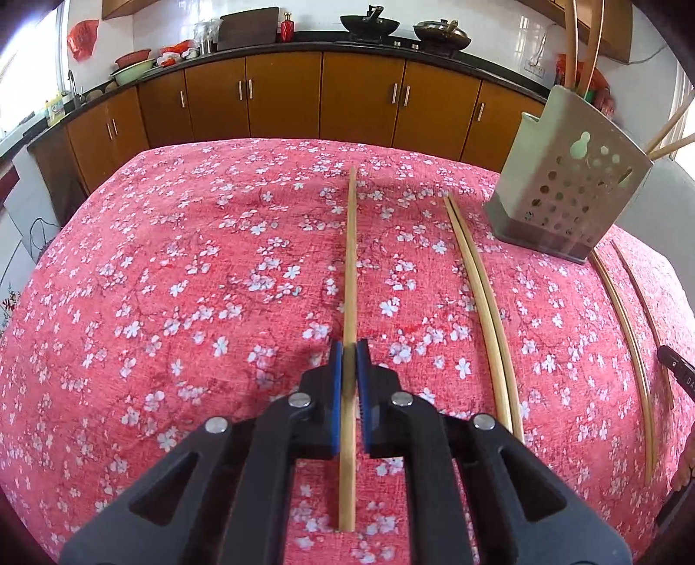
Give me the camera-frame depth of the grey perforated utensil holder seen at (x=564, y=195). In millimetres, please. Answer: Approximately 151 mm.
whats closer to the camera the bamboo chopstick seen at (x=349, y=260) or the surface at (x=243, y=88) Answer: The bamboo chopstick seen at (x=349, y=260).
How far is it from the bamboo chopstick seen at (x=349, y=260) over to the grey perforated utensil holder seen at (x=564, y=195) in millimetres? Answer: Approximately 182 mm.
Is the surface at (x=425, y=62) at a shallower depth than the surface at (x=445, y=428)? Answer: Nope.
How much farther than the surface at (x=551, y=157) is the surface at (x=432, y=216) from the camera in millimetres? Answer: Approximately 73 mm.
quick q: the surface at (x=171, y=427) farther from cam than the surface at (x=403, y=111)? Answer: Nope.
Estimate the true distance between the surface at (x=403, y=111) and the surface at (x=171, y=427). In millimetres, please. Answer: Approximately 1369 mm.
